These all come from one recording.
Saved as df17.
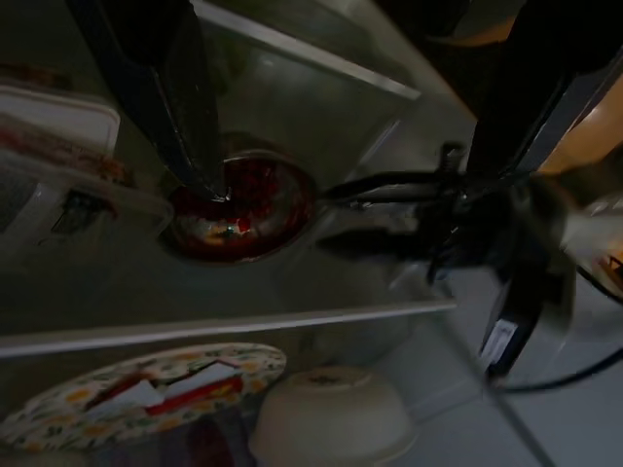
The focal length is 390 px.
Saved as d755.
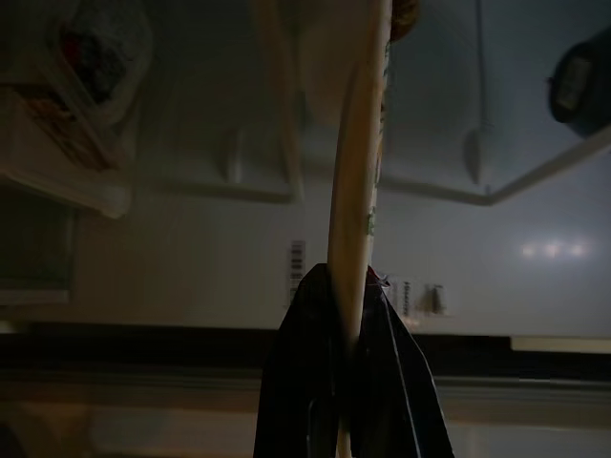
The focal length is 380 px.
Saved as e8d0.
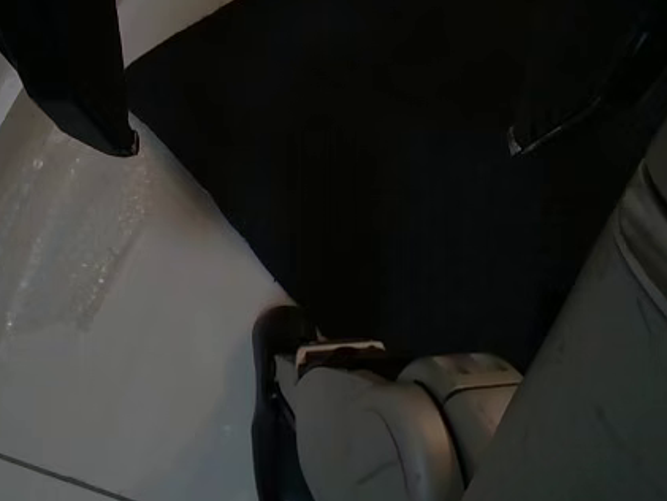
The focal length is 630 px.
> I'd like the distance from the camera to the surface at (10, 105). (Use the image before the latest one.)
~249 mm
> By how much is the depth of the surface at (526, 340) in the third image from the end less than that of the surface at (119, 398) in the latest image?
377 mm
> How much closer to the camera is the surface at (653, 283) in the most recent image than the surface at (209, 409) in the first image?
276 mm
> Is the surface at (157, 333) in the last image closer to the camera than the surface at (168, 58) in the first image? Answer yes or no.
no
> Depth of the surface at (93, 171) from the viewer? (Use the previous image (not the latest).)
~327 mm
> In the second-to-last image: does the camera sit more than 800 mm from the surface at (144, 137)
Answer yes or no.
no
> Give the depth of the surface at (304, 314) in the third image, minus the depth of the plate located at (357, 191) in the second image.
545 mm
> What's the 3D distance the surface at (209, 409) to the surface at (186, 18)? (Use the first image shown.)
~398 mm
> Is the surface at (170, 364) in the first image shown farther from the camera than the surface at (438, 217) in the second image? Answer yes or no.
no
